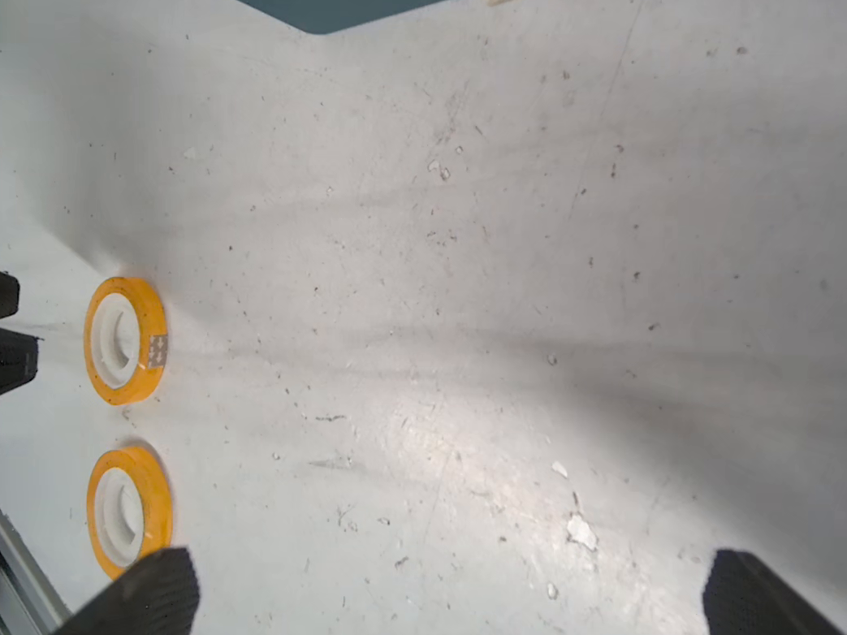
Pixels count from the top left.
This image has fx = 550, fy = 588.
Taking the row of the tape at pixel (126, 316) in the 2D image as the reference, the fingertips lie below it.
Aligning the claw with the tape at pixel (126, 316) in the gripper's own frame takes 0.155 metres to the left and 0.045 metres down.
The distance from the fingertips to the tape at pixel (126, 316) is 0.226 metres.
